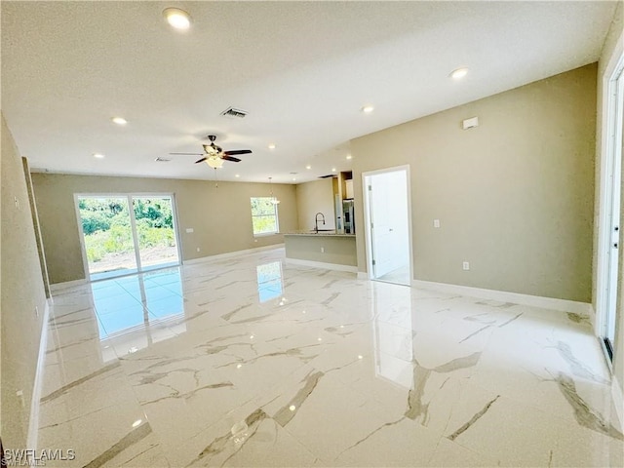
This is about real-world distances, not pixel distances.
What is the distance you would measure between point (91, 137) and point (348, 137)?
4049 millimetres

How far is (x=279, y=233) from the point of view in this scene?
1069cm

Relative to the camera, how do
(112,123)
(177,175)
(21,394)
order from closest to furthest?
1. (21,394)
2. (112,123)
3. (177,175)

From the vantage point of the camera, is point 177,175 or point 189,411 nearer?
point 189,411

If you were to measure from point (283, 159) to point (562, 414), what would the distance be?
5.83 m

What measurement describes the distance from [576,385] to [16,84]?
5158mm

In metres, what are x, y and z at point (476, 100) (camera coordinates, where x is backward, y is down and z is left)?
(-3.34, -1.75, -2.15)

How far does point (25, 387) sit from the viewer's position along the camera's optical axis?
1840 millimetres

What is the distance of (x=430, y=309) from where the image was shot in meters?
3.32

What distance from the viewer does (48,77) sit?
2219 mm

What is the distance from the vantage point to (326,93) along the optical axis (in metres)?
2.84

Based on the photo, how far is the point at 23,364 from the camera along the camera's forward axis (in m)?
1.93

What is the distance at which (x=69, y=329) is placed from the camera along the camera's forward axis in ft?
11.6

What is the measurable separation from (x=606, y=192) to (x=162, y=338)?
4773 millimetres

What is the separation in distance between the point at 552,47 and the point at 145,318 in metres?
5.62

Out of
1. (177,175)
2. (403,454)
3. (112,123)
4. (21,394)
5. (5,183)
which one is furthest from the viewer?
(177,175)

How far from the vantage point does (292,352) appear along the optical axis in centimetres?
250

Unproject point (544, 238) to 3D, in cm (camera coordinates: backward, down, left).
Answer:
(-305, 5, -278)

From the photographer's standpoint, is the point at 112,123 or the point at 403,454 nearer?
the point at 403,454

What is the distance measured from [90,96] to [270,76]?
186cm

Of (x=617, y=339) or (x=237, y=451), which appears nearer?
(x=237, y=451)

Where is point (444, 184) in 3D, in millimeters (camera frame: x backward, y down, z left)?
(-3756, -726, -1948)

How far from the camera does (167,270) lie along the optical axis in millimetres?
7266
